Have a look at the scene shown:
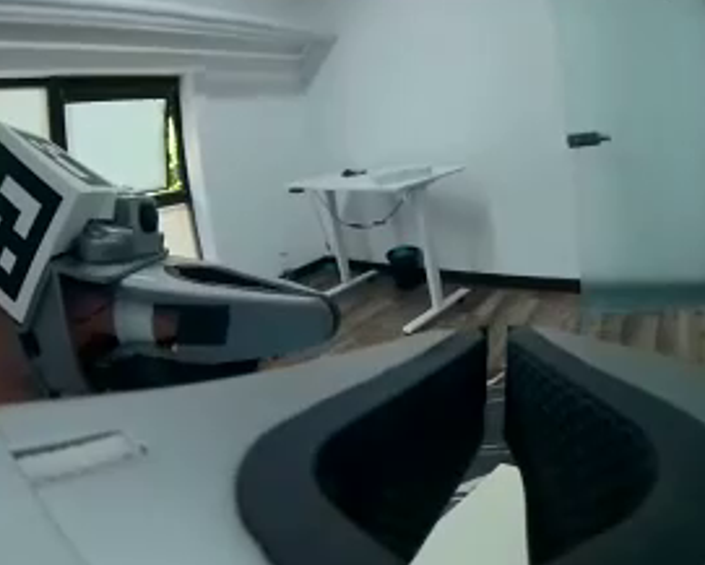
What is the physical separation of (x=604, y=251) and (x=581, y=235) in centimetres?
15.8

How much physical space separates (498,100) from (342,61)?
4.622 feet

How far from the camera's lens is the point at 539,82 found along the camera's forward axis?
1.792 m

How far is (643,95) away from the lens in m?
1.384

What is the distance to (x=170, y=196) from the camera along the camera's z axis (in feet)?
10.287

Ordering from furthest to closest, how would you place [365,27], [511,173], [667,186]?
[365,27] → [511,173] → [667,186]

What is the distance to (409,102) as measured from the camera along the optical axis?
8.228 feet

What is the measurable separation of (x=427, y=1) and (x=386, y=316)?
2103 mm

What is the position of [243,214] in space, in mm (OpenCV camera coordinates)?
(-868, -496, 3257)

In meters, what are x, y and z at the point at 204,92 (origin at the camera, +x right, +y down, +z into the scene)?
(-1.181, -1.306, 2.827)

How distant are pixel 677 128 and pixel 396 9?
2021 millimetres

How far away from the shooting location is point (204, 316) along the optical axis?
0.201 m

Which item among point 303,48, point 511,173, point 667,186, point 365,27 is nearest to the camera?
point 667,186

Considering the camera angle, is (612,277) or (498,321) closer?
(612,277)

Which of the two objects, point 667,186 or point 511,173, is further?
point 511,173

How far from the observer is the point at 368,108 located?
2807 mm

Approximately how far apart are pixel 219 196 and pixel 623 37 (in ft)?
9.670

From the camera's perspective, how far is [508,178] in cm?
219.3

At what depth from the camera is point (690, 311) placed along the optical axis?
1.635 m

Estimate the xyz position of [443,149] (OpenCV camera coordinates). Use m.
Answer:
(0.567, -0.851, 2.457)

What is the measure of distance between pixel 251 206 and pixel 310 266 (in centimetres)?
78.4

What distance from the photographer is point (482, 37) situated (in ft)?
6.323

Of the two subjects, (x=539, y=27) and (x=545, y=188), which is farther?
(x=545, y=188)
